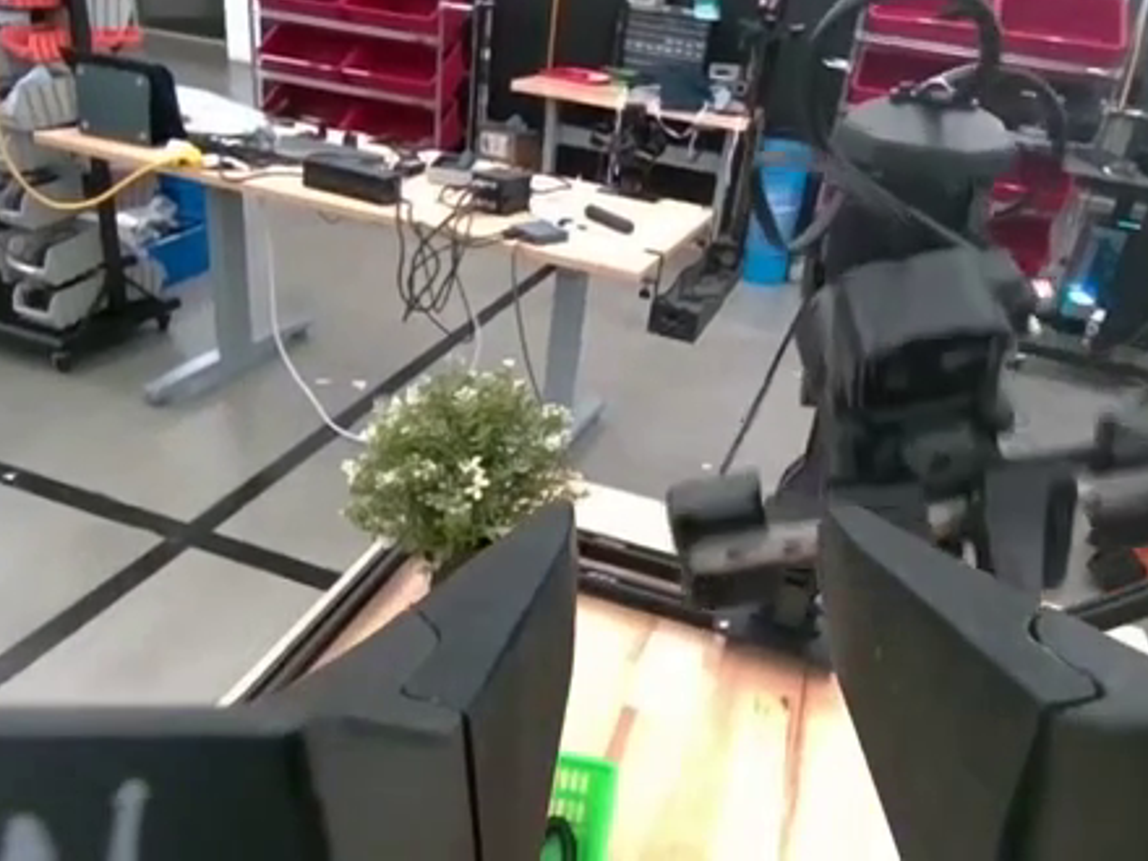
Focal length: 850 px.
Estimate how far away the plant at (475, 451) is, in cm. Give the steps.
Real size ≈ 18.9 cm
Endpoints: (357, 525), (550, 405)
Size in the image = √((550 − 357)² + (525 − 405)²) = 227 px
Distance = focal length × real size / size in the image = 850 × 18.9 / 227 = 70.8 cm
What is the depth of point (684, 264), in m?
2.33
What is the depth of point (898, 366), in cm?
28.5
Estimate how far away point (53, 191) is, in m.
2.56
